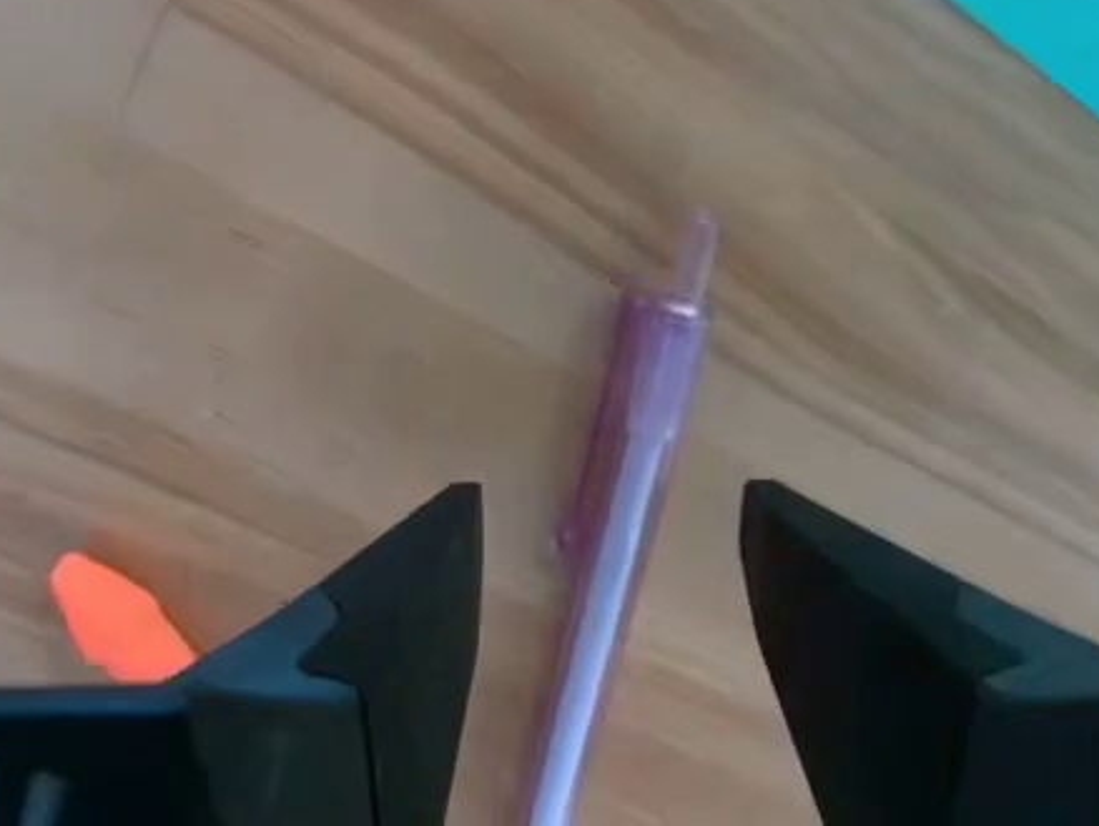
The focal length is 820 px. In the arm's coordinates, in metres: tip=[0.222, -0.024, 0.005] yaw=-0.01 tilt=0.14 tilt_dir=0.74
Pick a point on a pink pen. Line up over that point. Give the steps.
Pink pen: at (618, 488)
Going straight down, the gripper lands at: (601, 461)
Gap right in the image ≈ 0.003 m
Gap up in the image ≈ -0.005 m
Image right, in the arm's axes = (cos(yaw), sin(yaw)) = (cos(-0.01), sin(-0.01)) = (1.000, -0.010)
Image up, in the arm's axes = (-sin(yaw), cos(yaw)) = (0.010, 1.000)
Move = gap right × image right + gap up × image up = 0.003 × (1.000, -0.010) + (-0.005) × (0.010, 1.000) = (0.003, -0.005) m
New position = tip + move = (0.222, -0.024) + (0.003, -0.005) = (0.225, -0.029) m
Length of the move = √(0.003² + (-0.005)²) = 0.006 m
Lined up before the move (within 0.02 m)? 0.006 < 0.02, so yes
